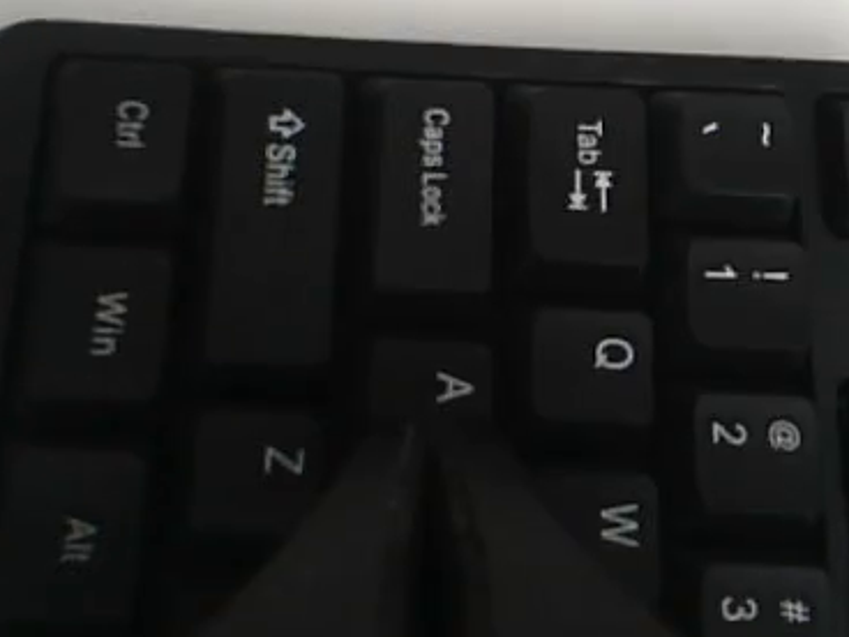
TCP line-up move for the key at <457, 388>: 0.1 inches to the right, then 0.5 inches up
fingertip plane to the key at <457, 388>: 0.6 inches
